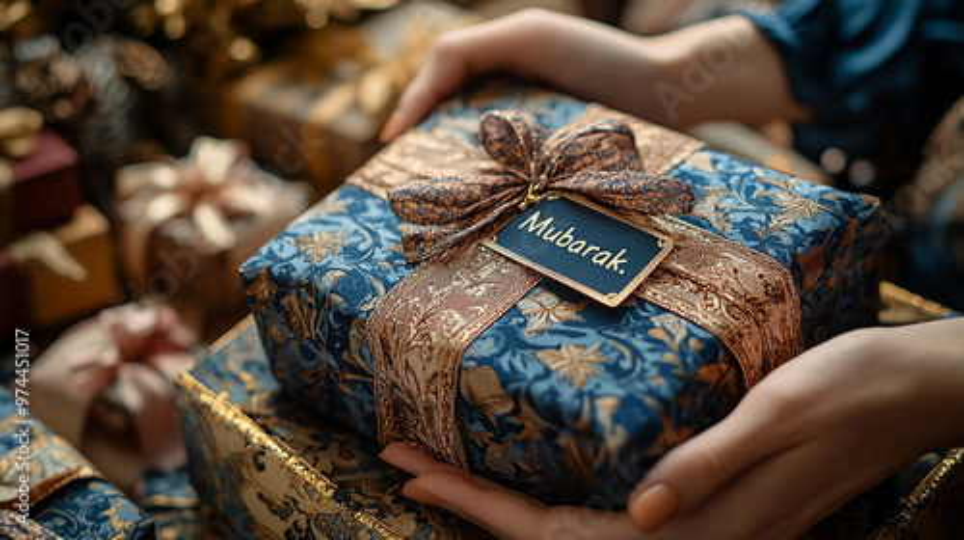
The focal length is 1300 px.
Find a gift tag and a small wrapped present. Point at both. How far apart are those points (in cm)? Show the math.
Gift tag: at (583, 247), depth ≈ 52.0 cm
Small wrapped present: at (531, 326), depth ≈ 49.8 cm
Difference across the image ≈ 3.8 cm
Depth difference = 52.0 - 49.8 = 2.2 cm
Total distance = √(difference across the image² + depth difference²) = √(3.8² + 2.2²) = 4.4 cm
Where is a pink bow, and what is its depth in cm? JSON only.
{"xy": [531, 180], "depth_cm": 54.5}
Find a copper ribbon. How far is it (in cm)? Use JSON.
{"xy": [452, 326], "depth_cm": 50.0}
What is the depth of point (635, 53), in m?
0.67
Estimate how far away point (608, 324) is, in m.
0.50
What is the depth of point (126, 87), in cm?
79.9
